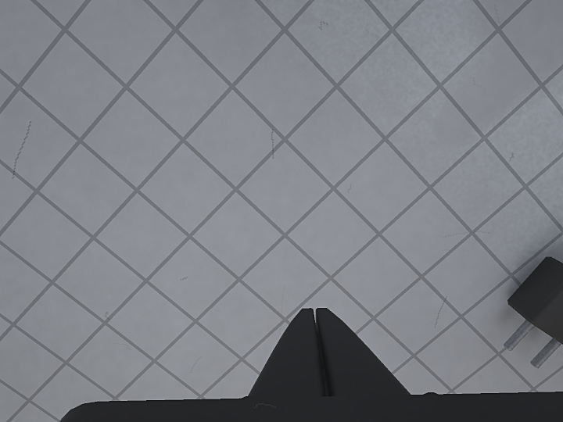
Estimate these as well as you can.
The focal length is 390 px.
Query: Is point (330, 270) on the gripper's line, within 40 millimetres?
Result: Yes
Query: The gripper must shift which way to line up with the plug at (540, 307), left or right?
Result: I'd say right.
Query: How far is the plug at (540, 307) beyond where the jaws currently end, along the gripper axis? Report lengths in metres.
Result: Roughly 0.05 metres.
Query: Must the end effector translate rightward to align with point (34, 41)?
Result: No
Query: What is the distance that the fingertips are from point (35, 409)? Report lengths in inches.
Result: 7 inches in a straight line.
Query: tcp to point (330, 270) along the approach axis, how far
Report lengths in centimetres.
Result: I'd say 7 centimetres.
